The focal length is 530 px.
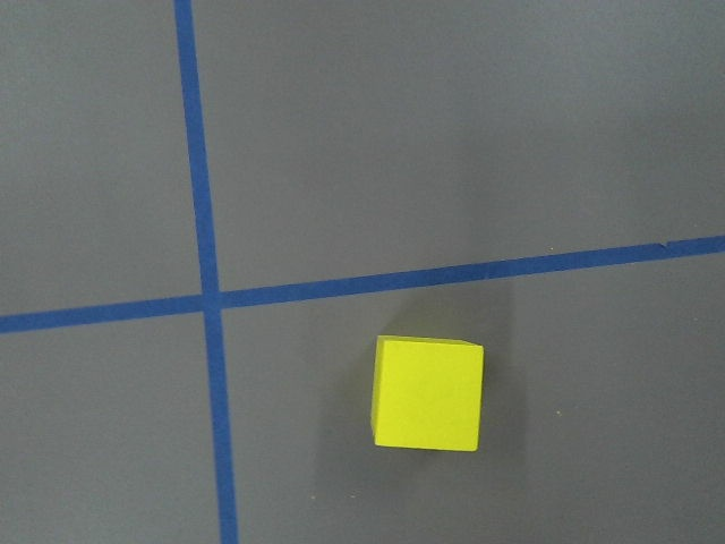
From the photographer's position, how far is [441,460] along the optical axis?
0.299 metres

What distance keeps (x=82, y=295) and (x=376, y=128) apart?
7.51 inches

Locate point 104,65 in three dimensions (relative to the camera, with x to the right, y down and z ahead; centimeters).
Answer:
(-14.6, -11.9, 29.8)

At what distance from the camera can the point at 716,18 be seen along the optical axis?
1.028ft

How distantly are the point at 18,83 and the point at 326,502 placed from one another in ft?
0.964

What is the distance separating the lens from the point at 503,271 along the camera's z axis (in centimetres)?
30.3

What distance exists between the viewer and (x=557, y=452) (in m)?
0.302

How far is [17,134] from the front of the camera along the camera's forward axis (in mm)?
295

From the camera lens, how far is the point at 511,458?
0.300m

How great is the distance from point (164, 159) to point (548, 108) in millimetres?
223

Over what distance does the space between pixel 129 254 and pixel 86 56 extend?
0.116m

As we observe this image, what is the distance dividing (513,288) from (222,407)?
17.9 cm

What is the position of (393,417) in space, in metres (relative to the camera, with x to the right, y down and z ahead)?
(0.015, 0.068, 0.248)

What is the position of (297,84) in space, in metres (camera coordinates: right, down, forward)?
(-0.037, -0.109, 0.302)

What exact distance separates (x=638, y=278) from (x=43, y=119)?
35.2cm

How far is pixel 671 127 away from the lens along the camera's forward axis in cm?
31.0

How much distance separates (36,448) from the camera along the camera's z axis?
0.290m

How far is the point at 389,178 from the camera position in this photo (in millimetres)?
302
